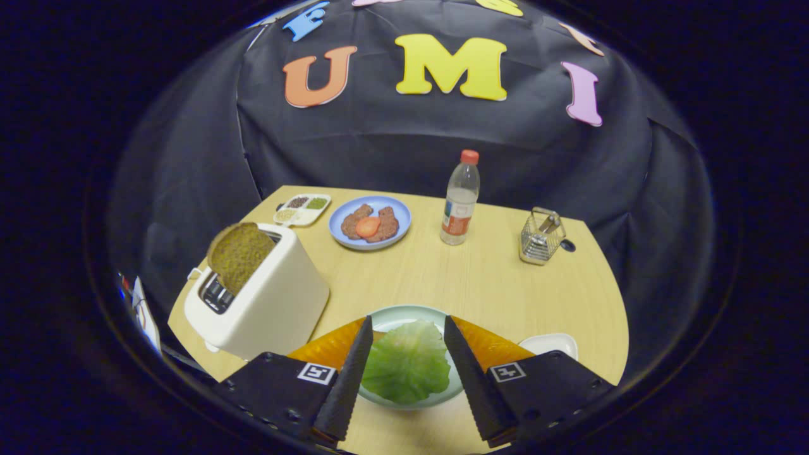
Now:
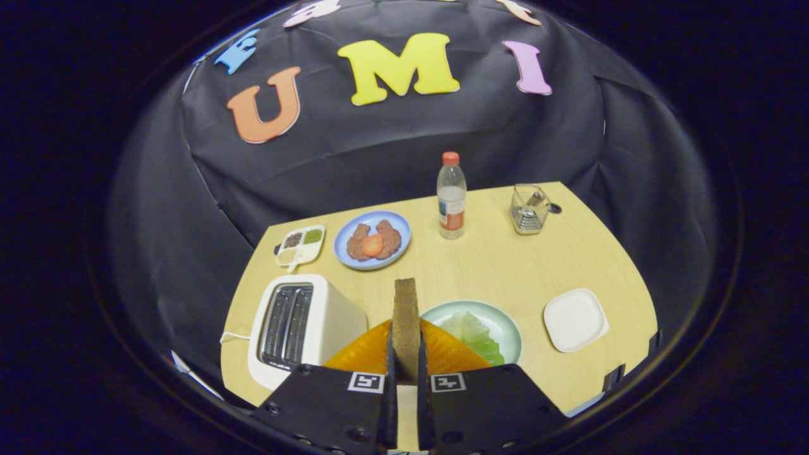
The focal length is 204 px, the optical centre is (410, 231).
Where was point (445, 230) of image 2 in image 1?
[445, 234]
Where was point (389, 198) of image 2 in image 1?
[403, 189]
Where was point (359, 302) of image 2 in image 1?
[330, 277]
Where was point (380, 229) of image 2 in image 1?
[381, 214]
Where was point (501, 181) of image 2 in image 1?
[522, 204]
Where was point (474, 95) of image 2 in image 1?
[519, 108]
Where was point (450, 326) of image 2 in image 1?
[408, 331]
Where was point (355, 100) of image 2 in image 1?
[399, 87]
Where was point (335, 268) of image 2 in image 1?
[323, 238]
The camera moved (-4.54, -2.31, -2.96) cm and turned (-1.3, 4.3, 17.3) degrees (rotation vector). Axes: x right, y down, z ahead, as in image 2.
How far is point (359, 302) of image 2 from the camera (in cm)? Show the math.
In image 1: (330, 277)
Lens distortion: too large to triangulate
Depth ≈ 39.6 cm
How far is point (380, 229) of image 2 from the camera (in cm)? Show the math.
In image 1: (381, 214)
Lens distortion: small
Corrected for the turn = (381, 214) rotated by (1.3, -4.3, -17.3) degrees = (361, 221)
Shift in x = 361 − 380 = -19 px
Pixels from centre = 361 − 410 = -49 px
Depth = (focal length × move right − pixels from centre × move ahead) / shift = (204 × (-4.54) − (-49) × (-2.96)) / (-19) = (-926.16 − 145.04) / (-19) = -1071.2 / (-19) = 56.4 cm
